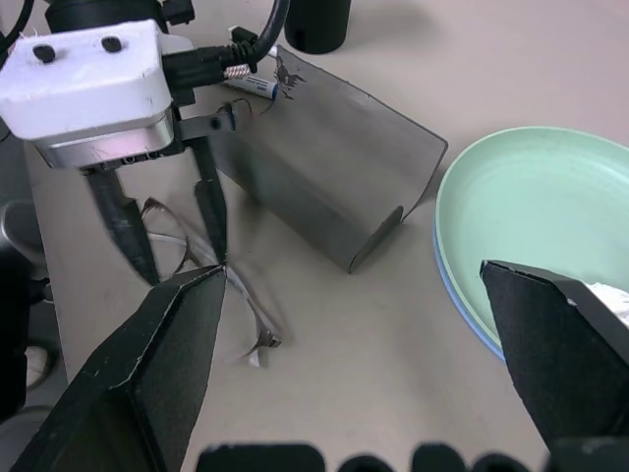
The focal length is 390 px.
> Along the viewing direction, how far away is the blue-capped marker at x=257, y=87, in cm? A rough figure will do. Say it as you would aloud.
twenty-six centimetres
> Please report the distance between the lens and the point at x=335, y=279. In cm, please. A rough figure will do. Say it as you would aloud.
twenty-three centimetres
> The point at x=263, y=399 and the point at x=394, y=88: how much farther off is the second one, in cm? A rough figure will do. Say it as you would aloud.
twelve centimetres
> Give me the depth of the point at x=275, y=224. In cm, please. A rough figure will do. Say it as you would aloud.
twenty-four centimetres
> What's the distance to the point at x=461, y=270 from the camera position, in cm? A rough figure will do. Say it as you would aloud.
twenty-two centimetres
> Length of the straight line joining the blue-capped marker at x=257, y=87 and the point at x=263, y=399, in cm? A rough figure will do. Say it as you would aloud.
twenty centimetres
